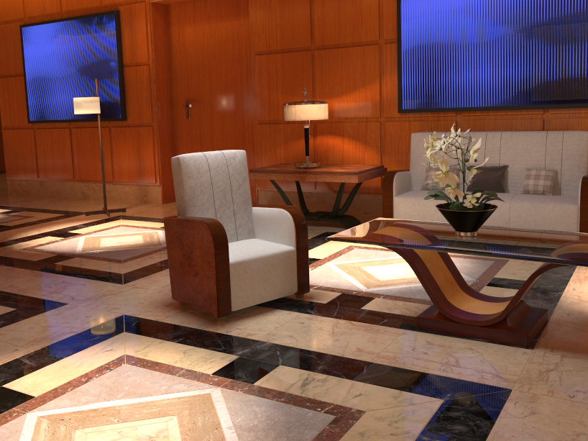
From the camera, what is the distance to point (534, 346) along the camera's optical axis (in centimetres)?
330

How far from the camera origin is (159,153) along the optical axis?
8375 millimetres

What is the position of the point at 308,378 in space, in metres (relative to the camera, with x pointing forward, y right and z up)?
(2.97, 0.06, -0.73)

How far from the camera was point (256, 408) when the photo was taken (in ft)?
8.85

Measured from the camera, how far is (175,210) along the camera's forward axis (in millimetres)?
7939

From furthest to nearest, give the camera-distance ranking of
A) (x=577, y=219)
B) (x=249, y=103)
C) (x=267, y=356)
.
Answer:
1. (x=249, y=103)
2. (x=577, y=219)
3. (x=267, y=356)

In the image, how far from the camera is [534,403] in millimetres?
2697

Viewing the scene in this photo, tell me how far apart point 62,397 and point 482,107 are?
15.6 ft

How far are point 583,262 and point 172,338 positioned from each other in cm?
211

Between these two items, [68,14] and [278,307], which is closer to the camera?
[278,307]

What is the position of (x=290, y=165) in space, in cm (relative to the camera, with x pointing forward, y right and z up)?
(695, -4, 61)

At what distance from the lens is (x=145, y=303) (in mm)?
4166

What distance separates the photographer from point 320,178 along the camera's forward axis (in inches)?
244

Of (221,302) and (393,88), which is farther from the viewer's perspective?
(393,88)

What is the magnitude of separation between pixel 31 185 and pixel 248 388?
26.4 feet

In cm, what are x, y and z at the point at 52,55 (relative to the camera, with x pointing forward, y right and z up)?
(894, -348, 237)

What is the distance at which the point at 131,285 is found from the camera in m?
4.58

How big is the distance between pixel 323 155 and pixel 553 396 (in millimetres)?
4676

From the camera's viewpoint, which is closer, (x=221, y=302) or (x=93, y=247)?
(x=221, y=302)

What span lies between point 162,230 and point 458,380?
14.2 ft

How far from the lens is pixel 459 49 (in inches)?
242

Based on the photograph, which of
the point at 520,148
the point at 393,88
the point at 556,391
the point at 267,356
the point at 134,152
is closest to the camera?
the point at 556,391

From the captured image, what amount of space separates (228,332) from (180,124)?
5.42m
